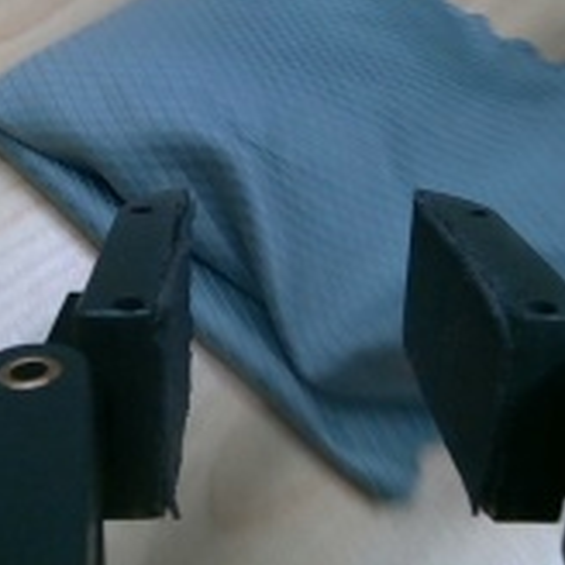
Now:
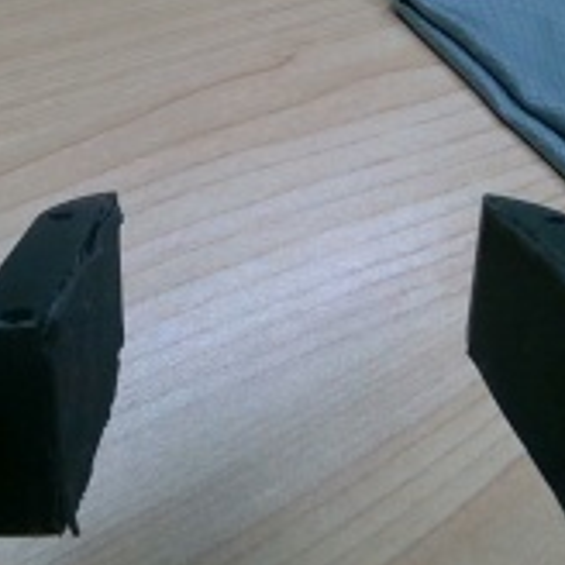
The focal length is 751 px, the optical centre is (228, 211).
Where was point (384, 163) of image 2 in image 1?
out of view
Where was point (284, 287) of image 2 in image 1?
out of view
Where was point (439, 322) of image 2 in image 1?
out of view
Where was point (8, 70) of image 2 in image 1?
out of view
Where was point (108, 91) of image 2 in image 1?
out of view
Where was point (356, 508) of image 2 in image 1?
out of view
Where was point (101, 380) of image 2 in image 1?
on the gripper
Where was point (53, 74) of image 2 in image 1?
out of view
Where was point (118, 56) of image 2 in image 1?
out of view
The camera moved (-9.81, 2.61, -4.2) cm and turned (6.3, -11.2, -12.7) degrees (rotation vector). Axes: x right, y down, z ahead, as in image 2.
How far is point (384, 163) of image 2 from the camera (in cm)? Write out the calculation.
Match in image 1: out of view, so can't triangulate
Estimated depth ≈ 18.9 cm
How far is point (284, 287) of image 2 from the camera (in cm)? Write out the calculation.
Match in image 1: out of view, so can't triangulate
Estimated depth ≈ 16.1 cm
